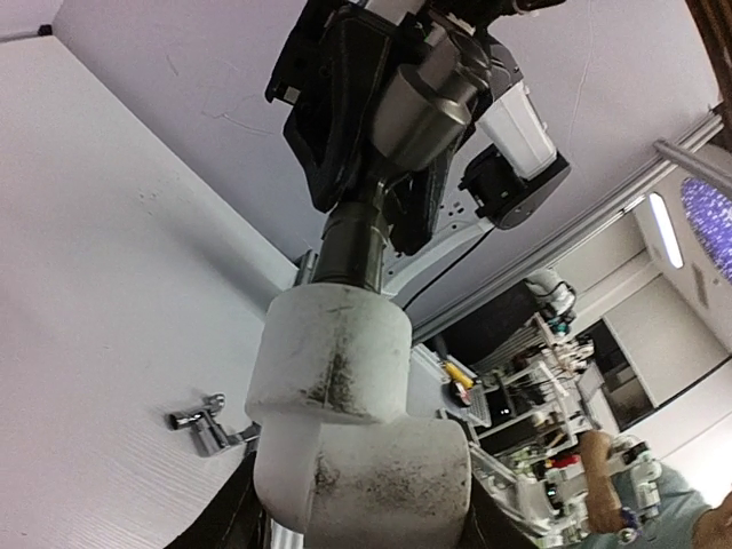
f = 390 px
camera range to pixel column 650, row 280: 4602 mm.
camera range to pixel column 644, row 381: 3826 mm.
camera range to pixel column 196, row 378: 427 mm.
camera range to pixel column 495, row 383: 1686 mm.
